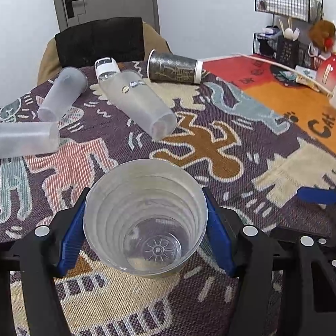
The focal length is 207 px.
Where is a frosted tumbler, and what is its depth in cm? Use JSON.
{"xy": [16, 141], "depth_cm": 33.6}
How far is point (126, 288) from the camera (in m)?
0.18
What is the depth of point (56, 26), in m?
1.40
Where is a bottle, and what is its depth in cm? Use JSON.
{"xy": [106, 69], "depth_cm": 49.6}
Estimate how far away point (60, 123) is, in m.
0.44
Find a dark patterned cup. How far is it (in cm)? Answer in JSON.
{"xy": [174, 67], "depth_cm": 48.8}
